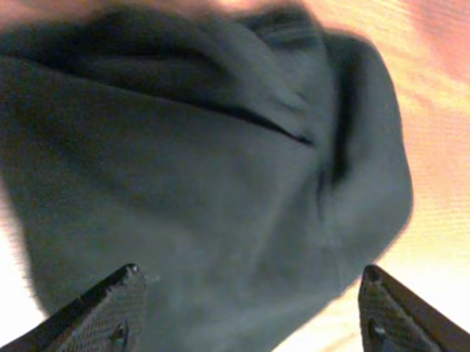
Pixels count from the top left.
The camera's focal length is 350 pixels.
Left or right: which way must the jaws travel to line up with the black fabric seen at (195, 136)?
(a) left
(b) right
(a)

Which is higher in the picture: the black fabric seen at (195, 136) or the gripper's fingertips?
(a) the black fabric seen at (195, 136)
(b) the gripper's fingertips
(a)

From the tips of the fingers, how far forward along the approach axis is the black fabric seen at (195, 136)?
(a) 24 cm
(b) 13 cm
(b)

